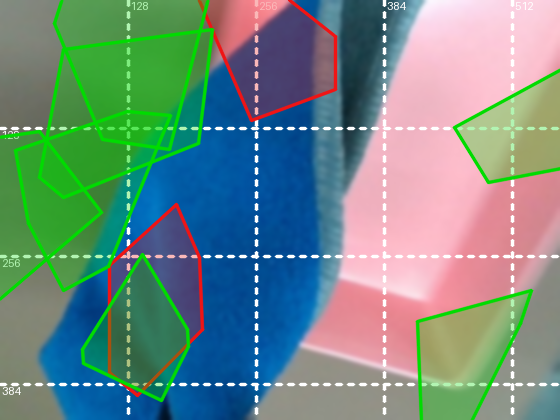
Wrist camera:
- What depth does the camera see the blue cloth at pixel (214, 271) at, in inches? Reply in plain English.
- 5.3 inches or so.
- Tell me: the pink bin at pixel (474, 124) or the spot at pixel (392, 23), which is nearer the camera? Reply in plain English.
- I'd say the spot at pixel (392, 23).
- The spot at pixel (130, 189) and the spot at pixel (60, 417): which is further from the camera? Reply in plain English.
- the spot at pixel (60, 417)
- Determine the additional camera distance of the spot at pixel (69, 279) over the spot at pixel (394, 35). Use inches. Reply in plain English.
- By about 13.9 inches.
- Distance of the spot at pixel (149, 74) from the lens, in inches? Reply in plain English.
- Looks like 17.0 inches.
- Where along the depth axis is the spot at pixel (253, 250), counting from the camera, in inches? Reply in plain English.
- It's roughly 5.3 inches from the lens.
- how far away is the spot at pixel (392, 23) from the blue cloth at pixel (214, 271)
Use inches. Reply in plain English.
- Roughly 3.3 inches.
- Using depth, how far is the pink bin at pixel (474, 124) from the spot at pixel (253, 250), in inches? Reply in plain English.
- About 14.0 inches apart.
